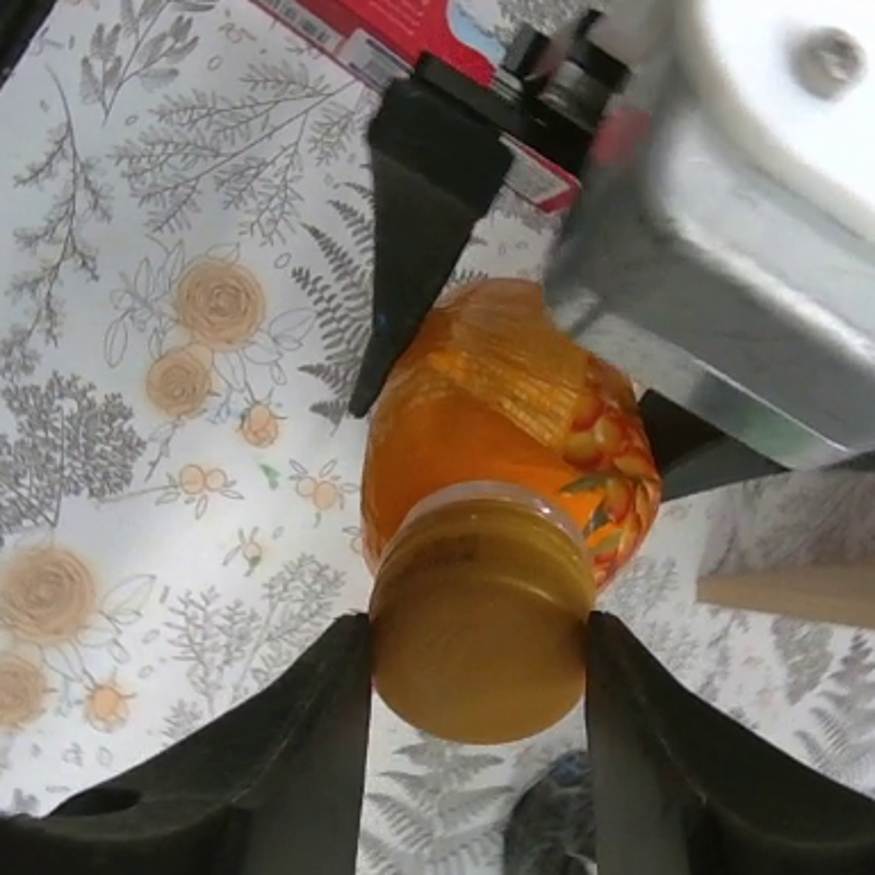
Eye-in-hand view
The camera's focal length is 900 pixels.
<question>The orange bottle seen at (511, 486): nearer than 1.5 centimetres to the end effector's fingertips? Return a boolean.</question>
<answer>false</answer>
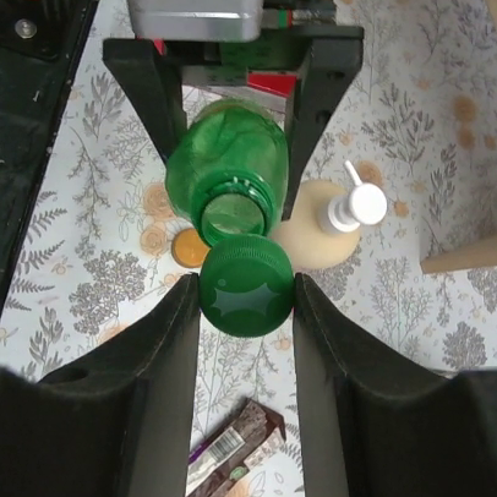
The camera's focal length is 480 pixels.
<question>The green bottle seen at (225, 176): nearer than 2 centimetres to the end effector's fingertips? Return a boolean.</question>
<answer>false</answer>
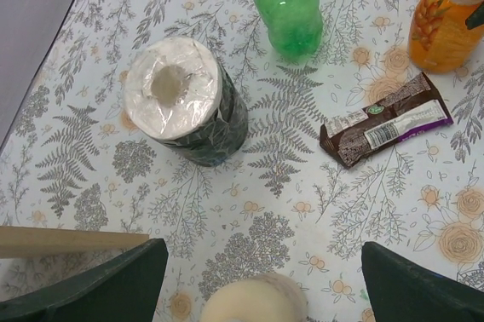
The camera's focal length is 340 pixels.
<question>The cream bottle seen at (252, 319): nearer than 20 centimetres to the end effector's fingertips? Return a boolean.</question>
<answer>true</answer>
